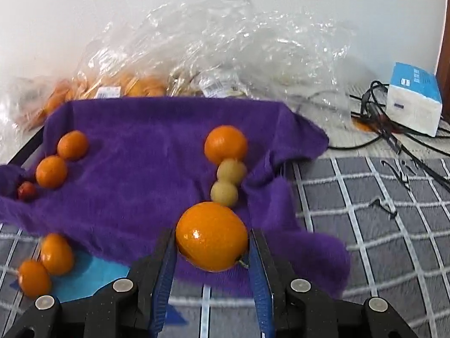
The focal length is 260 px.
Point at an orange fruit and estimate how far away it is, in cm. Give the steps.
Pixel: (212, 239)
Opposite edges: (182, 214), (238, 258)
Size in the image = sqrt((238 - 182)**2 + (258 - 214)**2) = 71 px
Real size ~ 3.1 cm
Distance = focal length * real size / size in the image = 260 * 3.1 / 71 = 11.4 cm
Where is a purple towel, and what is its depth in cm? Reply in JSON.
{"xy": [146, 168], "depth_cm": 27.8}
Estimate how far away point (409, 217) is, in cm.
19.3
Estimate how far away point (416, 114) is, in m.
0.280
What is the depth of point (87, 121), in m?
0.358
